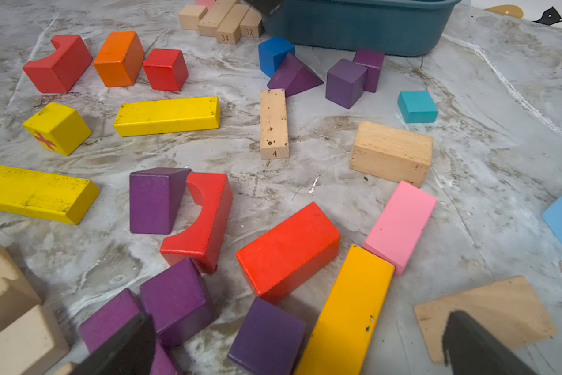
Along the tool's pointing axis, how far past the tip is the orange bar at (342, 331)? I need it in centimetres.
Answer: about 4.4 centimetres
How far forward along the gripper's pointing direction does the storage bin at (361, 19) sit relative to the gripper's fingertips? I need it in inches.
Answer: about 11.0 inches
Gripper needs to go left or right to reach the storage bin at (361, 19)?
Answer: right
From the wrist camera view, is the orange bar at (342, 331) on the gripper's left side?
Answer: nope
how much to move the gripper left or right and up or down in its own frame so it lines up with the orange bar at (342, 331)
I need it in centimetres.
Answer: right by 2.1 centimetres, then down by 6.4 centimetres
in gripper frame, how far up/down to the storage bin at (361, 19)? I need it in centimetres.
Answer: up by 6.9 centimetres
